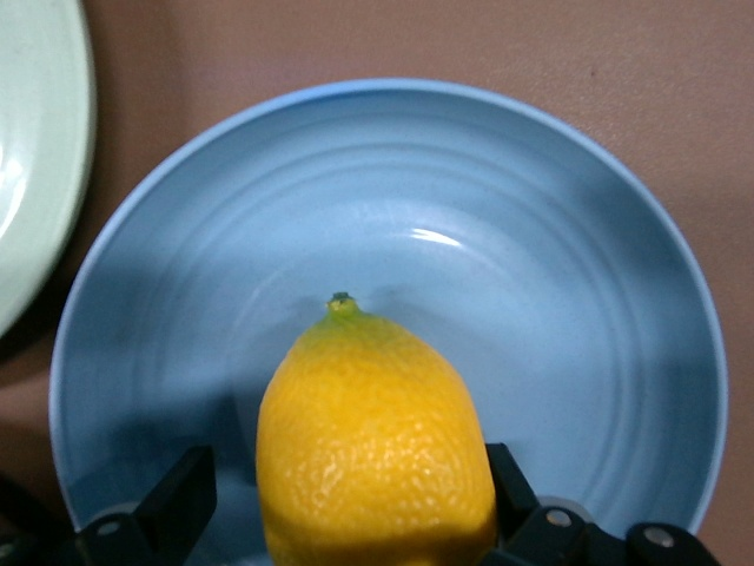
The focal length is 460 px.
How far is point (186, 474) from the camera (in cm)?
12.8
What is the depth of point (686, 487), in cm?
13.8
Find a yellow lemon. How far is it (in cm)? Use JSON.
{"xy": [375, 448], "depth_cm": 9.5}
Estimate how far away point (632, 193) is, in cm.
12.3
